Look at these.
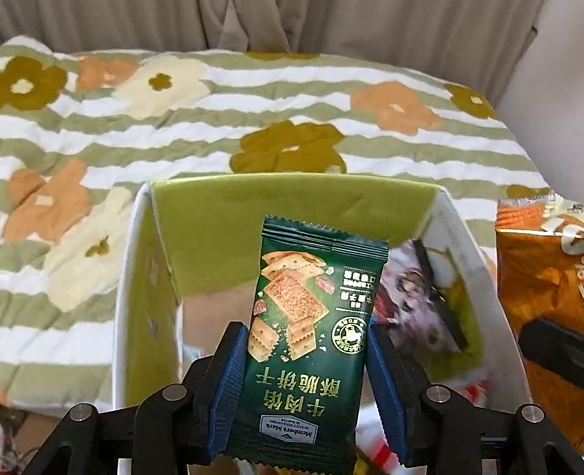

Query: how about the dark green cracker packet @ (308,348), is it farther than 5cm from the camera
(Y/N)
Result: Y
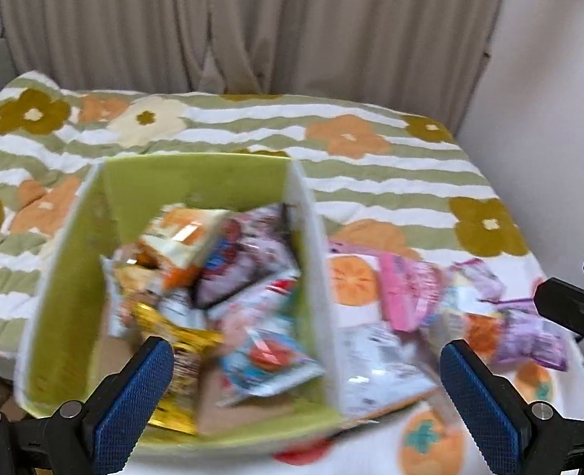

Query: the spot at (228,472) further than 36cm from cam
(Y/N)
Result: N
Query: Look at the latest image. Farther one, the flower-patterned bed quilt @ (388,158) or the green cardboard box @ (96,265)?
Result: the flower-patterned bed quilt
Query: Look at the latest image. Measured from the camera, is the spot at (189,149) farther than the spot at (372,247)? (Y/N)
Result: Y
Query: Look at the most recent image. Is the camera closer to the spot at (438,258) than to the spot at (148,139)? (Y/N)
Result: Y
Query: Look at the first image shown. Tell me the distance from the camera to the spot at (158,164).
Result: approx. 66.6cm
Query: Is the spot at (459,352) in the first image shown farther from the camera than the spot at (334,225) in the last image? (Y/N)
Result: N
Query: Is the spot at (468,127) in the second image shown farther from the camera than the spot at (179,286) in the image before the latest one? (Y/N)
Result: Y
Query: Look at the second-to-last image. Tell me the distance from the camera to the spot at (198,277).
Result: approx. 28.3cm
